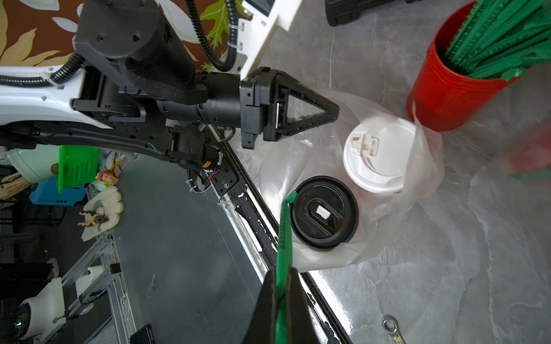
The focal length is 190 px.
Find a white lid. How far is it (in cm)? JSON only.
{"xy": [377, 146], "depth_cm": 22.6}
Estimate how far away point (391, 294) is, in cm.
34.5
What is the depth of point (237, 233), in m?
0.484
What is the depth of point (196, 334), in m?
0.480
